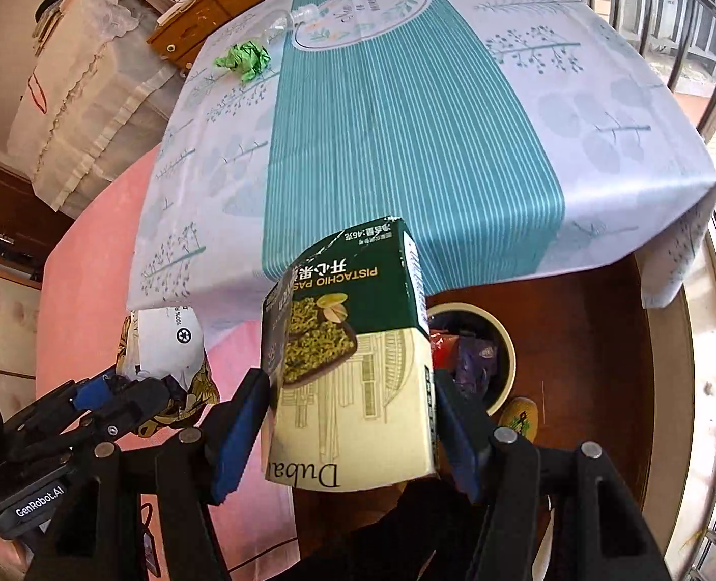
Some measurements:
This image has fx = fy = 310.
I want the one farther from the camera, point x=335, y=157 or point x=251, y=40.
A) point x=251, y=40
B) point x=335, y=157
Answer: A) point x=251, y=40
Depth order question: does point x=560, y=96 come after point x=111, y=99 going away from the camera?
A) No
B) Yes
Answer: A) No
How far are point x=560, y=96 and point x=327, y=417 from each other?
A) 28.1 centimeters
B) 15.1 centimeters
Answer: A) 28.1 centimeters
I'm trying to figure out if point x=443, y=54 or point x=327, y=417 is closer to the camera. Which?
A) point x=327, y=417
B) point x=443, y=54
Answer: A) point x=327, y=417
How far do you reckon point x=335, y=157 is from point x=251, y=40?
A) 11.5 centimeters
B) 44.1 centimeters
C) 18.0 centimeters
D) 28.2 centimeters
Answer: D) 28.2 centimeters
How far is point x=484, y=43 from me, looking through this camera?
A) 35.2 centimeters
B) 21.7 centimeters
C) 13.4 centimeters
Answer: B) 21.7 centimeters
